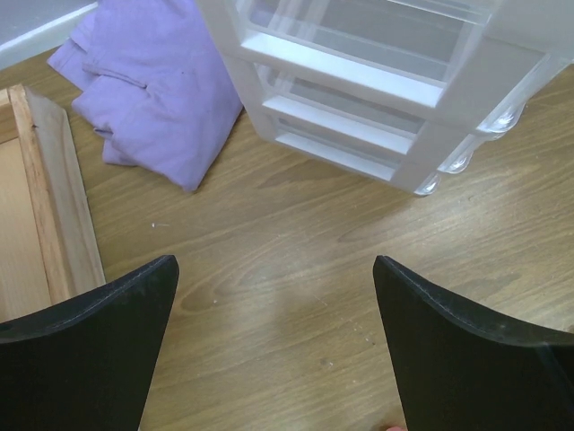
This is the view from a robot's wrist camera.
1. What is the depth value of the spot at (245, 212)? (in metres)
Close to 0.325 m.
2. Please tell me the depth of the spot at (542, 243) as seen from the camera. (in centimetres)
It's about 29.2 cm away.
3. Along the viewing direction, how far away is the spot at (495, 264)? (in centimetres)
I'd estimate 29.4 cm.
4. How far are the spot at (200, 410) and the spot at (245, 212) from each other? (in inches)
Estimated: 6.9 in.
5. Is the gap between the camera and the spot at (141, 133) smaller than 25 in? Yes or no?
Yes
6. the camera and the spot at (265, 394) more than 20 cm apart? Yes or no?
Yes
